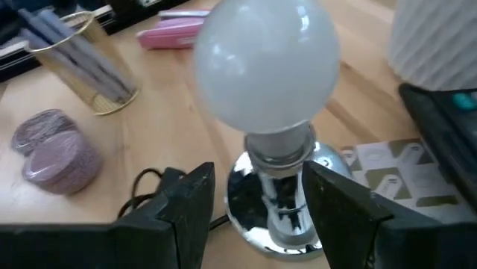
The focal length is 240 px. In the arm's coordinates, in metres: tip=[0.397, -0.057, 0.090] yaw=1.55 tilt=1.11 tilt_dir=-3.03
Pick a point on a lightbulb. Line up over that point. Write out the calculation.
Lightbulb: at (267, 48)
Where the gripper would land: (260, 176)
Offset right in the image ≈ 0.013 m
Offset up in the image ≈ 0.004 m
Image right, in the arm's axes = (cos(yaw), sin(yaw)) = (cos(1.55), sin(1.55)) = (0.021, 1.000)
Image up, in the arm's axes = (-sin(yaw), cos(yaw)) = (-1.000, 0.021)
Move = offset right × image right + offset up × image up = 0.013 × (0.021, 1.000) + 0.004 × (-1.000, 0.021) = (-0.004, 0.013) m
New position = tip + move = (0.397, -0.057) + (-0.004, 0.013) = (0.393, -0.044) m
Distance to move = √((-0.004)² + 0.013²) = 0.014 m
Already lined up (within 0.02 m)? 0.014 < 0.02, so yes
